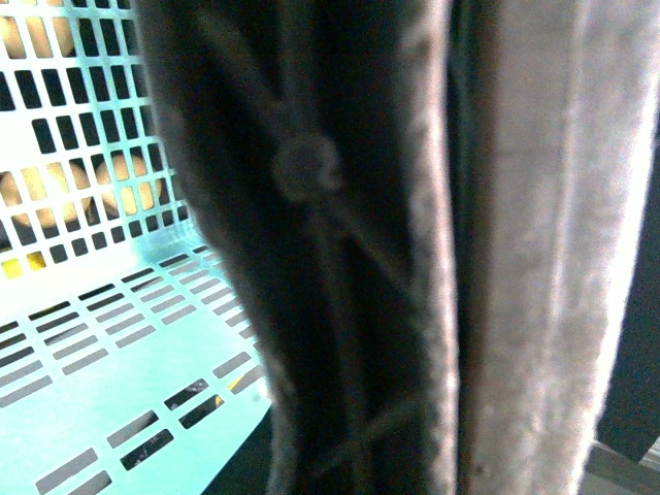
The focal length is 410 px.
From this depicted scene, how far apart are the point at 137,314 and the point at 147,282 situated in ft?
0.117

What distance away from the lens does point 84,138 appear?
0.258m

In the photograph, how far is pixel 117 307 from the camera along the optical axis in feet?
0.886

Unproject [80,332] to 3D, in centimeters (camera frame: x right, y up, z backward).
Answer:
(-15.1, -4.8, -24.8)

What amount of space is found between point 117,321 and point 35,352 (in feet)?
0.146

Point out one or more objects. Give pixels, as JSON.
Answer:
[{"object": "blurred handle", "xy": [340, 258]}]

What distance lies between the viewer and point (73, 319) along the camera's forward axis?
0.261 metres

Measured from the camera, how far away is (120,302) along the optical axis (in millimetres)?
274

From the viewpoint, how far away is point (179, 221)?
0.330 metres

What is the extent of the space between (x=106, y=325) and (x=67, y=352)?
0.087 feet

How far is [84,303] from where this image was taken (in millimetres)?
272

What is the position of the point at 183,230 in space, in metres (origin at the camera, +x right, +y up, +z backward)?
(-0.119, 0.019, -0.334)

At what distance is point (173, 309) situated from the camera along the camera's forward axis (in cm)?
26.7

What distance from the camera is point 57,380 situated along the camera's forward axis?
0.709ft
